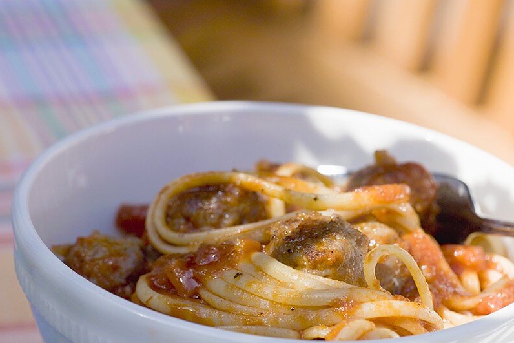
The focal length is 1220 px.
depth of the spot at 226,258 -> It's about 35.3 cm away.
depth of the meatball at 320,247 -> It's about 34.5 cm away.
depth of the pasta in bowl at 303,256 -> It's about 34.7 cm away.
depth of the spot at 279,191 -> It's about 38.2 cm away.
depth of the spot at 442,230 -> It's about 41.8 cm away.
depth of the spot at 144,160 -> It's about 43.4 cm away.
